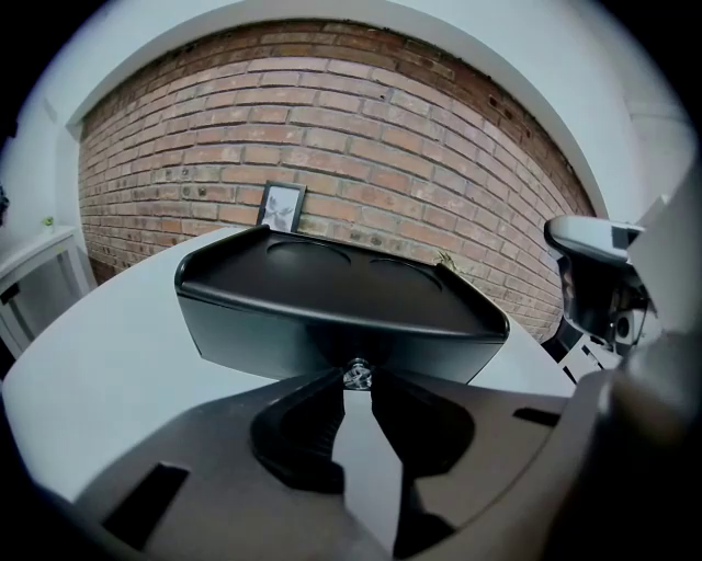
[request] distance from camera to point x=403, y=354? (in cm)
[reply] Approximately 10.9 centimeters.
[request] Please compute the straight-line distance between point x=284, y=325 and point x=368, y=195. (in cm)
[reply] ~41.7 centimeters
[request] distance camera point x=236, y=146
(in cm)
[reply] Approximately 32.2 centimeters.
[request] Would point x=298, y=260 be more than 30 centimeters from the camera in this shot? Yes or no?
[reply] No
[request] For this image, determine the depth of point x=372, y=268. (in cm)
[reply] It's roughly 15.6 centimeters from the lens.
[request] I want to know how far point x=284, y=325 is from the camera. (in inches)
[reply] Its depth is about 3.9 inches.
